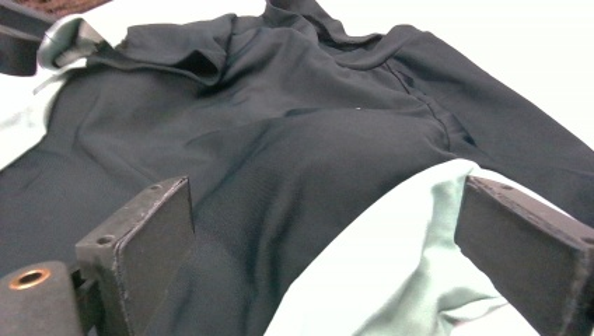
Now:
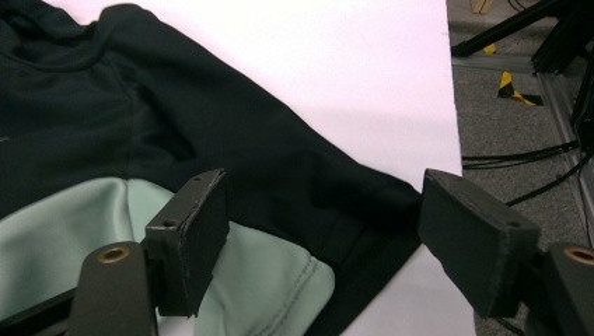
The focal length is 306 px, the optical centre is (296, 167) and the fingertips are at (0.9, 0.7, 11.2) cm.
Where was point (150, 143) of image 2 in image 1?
[468, 142]
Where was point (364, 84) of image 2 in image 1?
out of view
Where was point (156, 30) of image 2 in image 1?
[442, 50]
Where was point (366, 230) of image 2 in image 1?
out of view
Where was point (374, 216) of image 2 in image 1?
out of view
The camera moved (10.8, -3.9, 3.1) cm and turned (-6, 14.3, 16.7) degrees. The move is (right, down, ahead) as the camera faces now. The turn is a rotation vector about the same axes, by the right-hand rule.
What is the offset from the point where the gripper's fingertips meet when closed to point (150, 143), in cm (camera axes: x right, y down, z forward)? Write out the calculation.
Same point in image 1: (468, 142)
Lens distortion: small
Without the rotation = (468, 142) rotated by (6, -14.3, -16.7) degrees = (364, 79)
Shift in x = 364 - 150 = 214 px
Pixels from centre = 364 - 296 = 68 px
Depth = (focal length · move right - pixels from centre · move ahead) / shift = (306 · 10.8 - 68 · 3.1) / 214 = (3304.8 - 210.8) / 214 = 3094 / 214 = 14.5 cm
Right of the camera = (x - centre x) · depth / focal length = (150 - 296) · 14.5 / 306 = -6.9 cm
Down from the camera = (y - centre y) · depth / focal length = (143 - 167) · 14.5 / 306 = -1.1 cm
From the fingertips = (right, down, depth) - fingertips = (-6.9, -1.1, 14.5) - (0.9, 0.7, 11.2) = (-7.8, -1.8, 3.3) cm
If I closed now, would that point be between the fingertips? no
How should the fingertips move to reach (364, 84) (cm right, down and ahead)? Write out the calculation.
Same point in image 1: out of view, so can't triangulate
Depth ≈ 18.6 cm
Right of the camera = (x - centre x) · depth / focal length = (364 - 296) · 18.6 / 306 = 4.1 cm
Down from the camera = (y - centre y) · depth / focal length = (84 - 167) · 18.6 / 306 = -5.0 cm
From the fingertips = (right, down, depth) - fingertips = (4.1, -5.0, 18.6) - (0.9, 0.7, 11.2) = (3.2, -5.7, 7.4) cm
If I closed now, would that point be between the fingertips? no
